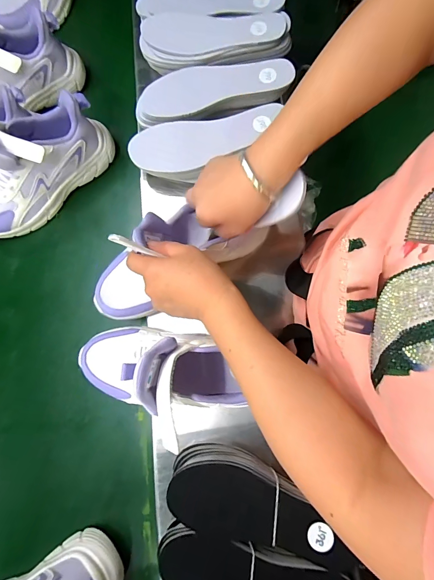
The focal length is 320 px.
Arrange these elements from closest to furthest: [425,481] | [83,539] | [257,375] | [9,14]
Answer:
[425,481] → [257,375] → [83,539] → [9,14]

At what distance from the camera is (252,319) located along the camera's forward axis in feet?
0.927

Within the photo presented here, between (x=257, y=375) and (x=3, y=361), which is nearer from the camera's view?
(x=257, y=375)

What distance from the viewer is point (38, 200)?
48.5cm

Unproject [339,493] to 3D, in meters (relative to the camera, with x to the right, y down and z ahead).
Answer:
(0.080, 0.131, 0.212)

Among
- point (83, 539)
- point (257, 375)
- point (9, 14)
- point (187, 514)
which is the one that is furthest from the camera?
point (9, 14)

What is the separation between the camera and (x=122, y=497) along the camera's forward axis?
1.499 feet

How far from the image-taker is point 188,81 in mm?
468

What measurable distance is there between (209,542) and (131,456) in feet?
0.514

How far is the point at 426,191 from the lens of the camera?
0.581 ft

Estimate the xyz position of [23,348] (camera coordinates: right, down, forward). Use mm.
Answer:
(-287, 84, 492)

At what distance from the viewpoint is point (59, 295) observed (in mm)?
499

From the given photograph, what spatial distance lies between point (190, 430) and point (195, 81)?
1.670ft

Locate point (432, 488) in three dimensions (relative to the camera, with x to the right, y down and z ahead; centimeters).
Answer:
(10.7, 9.7, 15.9)

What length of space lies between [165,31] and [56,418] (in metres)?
0.600

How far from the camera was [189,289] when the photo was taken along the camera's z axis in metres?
0.291

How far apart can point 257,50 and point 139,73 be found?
0.208 metres

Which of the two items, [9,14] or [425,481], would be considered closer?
[425,481]

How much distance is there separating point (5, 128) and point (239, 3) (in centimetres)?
40.8

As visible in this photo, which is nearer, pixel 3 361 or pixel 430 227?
pixel 430 227

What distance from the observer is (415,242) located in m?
0.185

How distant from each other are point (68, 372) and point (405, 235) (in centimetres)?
47.5

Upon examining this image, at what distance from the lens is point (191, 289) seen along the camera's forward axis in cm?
29.1
